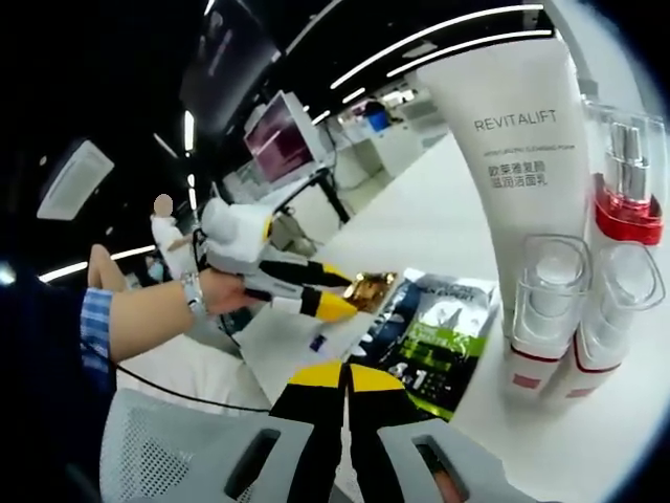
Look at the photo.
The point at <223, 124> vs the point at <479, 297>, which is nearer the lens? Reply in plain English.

I'd say the point at <479, 297>.

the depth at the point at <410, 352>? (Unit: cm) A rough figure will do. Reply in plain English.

The depth is 18 cm.

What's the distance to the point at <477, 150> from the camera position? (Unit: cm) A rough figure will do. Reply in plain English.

Depth: 6 cm.

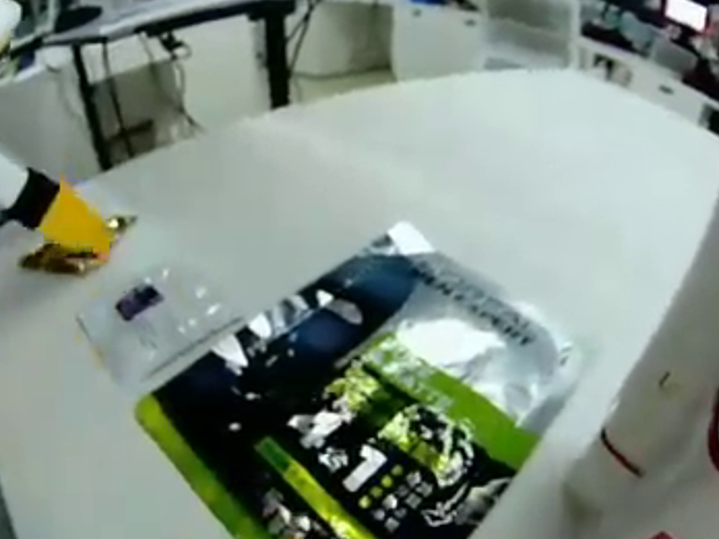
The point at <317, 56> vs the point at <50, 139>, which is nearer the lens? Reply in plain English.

I'd say the point at <50, 139>.

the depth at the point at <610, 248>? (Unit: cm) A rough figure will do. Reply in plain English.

The depth is 25 cm.

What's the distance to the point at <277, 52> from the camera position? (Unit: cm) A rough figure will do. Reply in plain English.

Depth: 67 cm.

